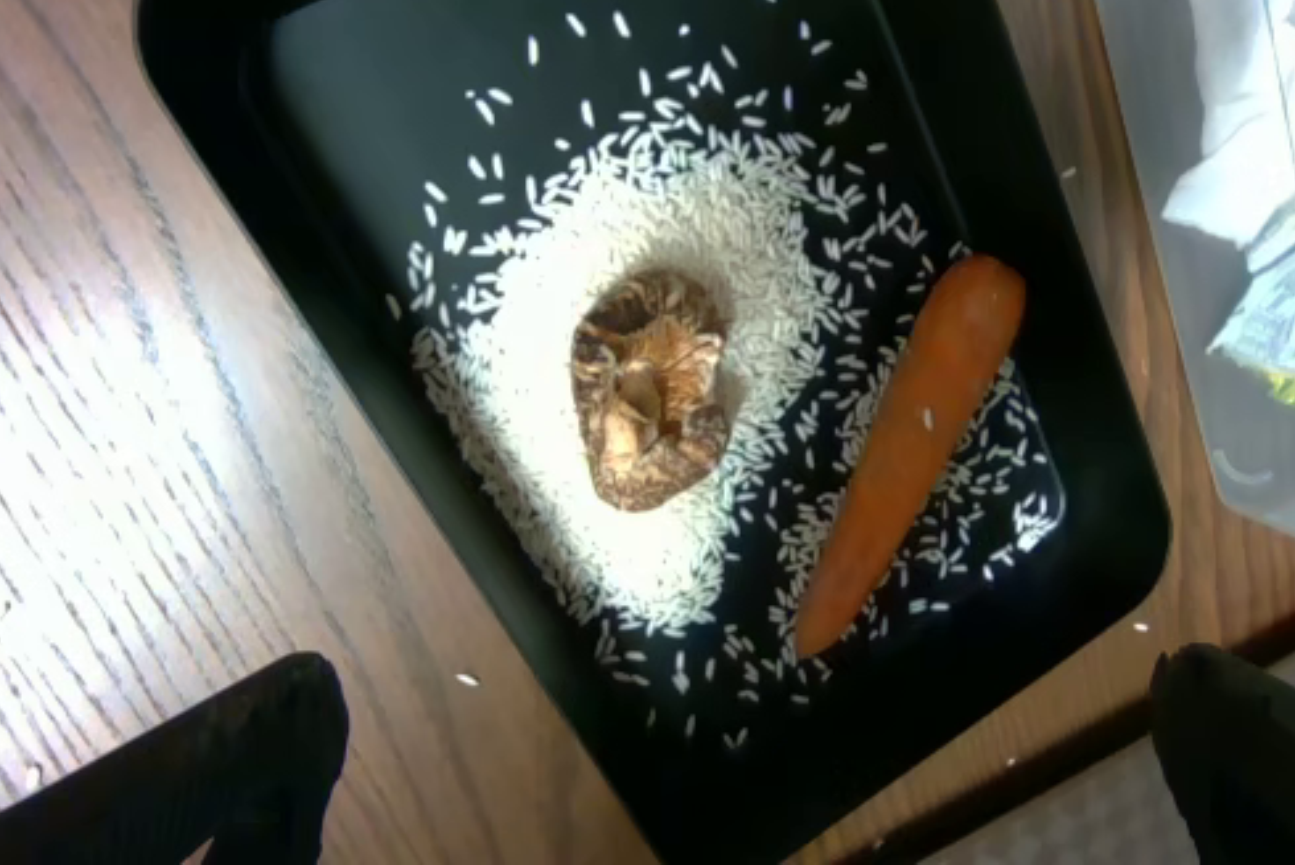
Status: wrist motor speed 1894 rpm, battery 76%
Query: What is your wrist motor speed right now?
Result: 1894 rpm
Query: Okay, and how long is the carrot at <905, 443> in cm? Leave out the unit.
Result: 13
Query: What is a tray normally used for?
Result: It is used for holding or carrying food and other items.
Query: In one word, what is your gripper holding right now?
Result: Nothing
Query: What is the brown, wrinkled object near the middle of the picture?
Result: A dried mushroom
